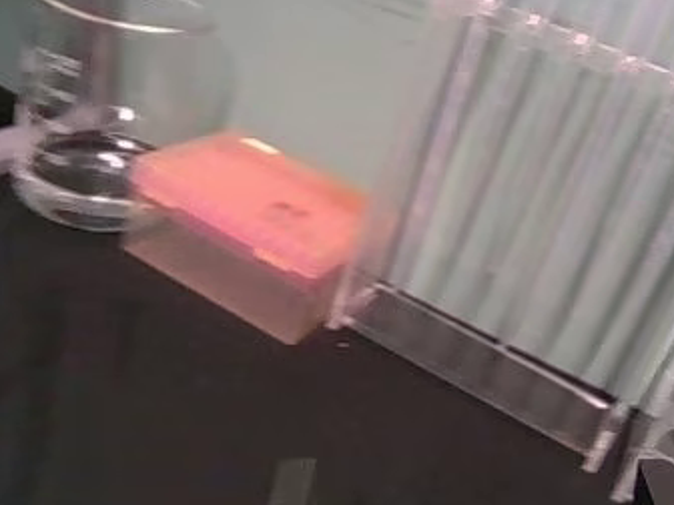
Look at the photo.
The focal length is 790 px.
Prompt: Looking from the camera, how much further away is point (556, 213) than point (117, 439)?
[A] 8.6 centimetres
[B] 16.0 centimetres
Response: A

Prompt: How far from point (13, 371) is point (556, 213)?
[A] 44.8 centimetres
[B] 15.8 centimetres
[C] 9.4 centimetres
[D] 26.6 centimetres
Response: D

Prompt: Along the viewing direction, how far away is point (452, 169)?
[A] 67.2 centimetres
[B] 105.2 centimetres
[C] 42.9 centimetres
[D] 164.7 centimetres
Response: C

